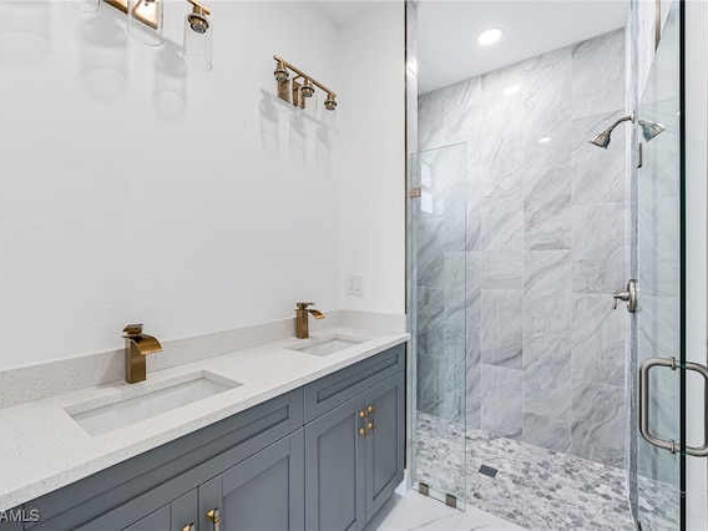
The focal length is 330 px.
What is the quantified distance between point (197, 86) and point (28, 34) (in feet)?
1.68

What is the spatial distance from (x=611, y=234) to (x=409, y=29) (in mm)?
1748

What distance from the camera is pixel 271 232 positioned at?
1.67m

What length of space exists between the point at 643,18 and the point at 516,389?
219 centimetres

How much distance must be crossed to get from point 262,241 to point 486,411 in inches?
82.7

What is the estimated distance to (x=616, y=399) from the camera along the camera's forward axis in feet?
6.83

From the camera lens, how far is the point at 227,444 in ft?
3.00

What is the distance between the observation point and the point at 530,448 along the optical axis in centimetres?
231

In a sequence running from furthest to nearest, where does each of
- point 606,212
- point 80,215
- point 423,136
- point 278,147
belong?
point 423,136
point 606,212
point 278,147
point 80,215

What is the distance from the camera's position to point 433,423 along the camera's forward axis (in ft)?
6.45

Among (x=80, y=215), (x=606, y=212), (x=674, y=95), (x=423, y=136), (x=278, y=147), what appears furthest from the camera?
(x=423, y=136)

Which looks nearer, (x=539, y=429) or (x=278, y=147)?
(x=278, y=147)

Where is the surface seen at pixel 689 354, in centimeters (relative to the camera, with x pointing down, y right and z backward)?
(24, 89, -89)

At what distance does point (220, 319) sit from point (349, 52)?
1792 millimetres

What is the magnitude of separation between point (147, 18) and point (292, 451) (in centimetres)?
155

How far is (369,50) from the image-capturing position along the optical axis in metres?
2.01

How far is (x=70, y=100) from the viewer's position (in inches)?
40.2

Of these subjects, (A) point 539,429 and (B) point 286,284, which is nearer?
(B) point 286,284

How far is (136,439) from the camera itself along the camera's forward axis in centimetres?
73

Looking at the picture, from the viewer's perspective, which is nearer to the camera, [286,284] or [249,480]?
[249,480]

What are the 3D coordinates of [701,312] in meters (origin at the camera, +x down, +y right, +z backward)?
(0.12, 0.91, -0.87)

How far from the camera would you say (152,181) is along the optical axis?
3.99ft

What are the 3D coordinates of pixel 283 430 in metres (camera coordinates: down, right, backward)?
(0.54, -0.23, -1.08)
